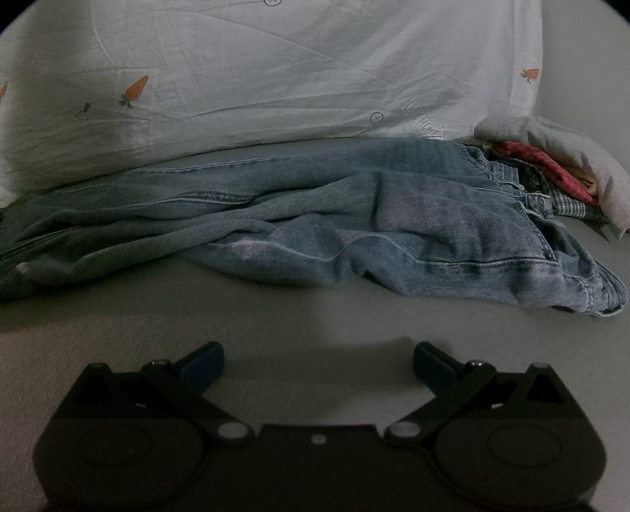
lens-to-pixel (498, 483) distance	34 mm
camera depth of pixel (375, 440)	52 mm
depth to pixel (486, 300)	176 mm
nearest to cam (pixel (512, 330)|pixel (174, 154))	pixel (512, 330)
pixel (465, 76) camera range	405 mm
